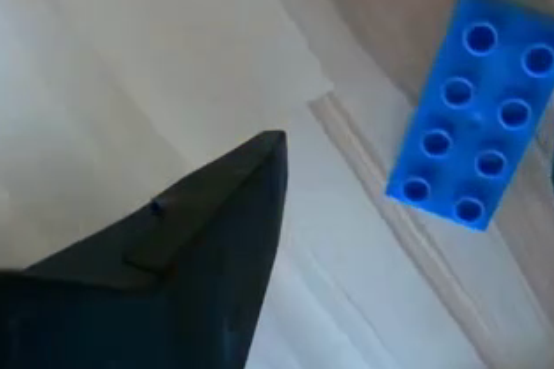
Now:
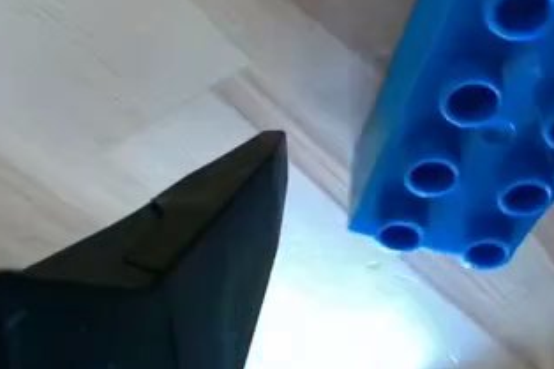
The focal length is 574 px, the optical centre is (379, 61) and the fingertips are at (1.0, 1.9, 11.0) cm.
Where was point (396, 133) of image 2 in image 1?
[415, 118]
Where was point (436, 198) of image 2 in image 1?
[439, 161]
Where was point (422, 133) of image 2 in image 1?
[431, 116]
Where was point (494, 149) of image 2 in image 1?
[472, 129]
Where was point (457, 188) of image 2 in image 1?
[451, 155]
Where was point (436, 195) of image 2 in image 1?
[438, 157]
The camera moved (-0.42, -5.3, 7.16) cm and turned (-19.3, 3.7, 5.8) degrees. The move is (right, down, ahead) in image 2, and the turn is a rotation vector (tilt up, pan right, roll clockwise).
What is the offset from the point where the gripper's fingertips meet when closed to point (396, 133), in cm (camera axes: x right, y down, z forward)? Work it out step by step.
In image 1: (415, 118)
Lens distortion: small
Corrected for the turn = (415, 118) rotated by (19.3, -3.7, -5.8) degrees = (374, -80)
Shift in y = -80 − 133 = -213 px
Pixels from centre = -80 − 61 = -141 px
Depth = (focal length × move down − pixels from centre × move ahead) ÷ shift = (574 × (-5.3) − (-141) × 7.16) ÷ (-213) = (-3042.2 − (-1009.56)) ÷ (-213) = -2032.64 ÷ (-213) = 9.5 cm
Right of the camera = (x − centre x) × depth ÷ focal length = (396 − 379) × 9.5 ÷ 574 = 0.3 cm
Down from the camera = (y − centre y) × depth ÷ focal length = (133 − 61) × 9.5 ÷ 574 = 1.2 cm
Offset = (right, down, depth) − fingertips = (0.3, 1.2, 9.5) − (1.0, 1.9, 11.0) = (-0.7, -0.7, -1.5) cm
Between the fingers? maybe
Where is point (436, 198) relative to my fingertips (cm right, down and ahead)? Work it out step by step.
In image 1: (439, 161)
Lens distortion: small
Corrected for the turn = (439, 161) rotated by (19.3, -3.7, -5.8) degrees = (401, -39)
Shift in y = -39 − 198 = -237 px
Pixels from centre = -39 − 61 = -100 px
Depth = (focal length × move down − pixels from centre × move ahead) ÷ shift = (574 × (-5.3) − (-100) × 7.16) ÷ (-237) = (-3042.2 − (-716)) ÷ (-237) = -2326.2 ÷ (-237) = 9.8 cm
Right of the camera = (x − centre x) × depth ÷ focal length = (436 − 379) × 9.8 ÷ 574 = 1.0 cm
Down from the camera = (y − centre y) × depth ÷ focal length = (198 − 61) × 9.8 ÷ 574 = 2.3 cm
Offset = (right, down, depth) − fingertips = (1.0, 2.3, 9.8) − (1.0, 1.9, 11.0) = (0.0, 0.4, -1.2) cm
Between the fingers? yes
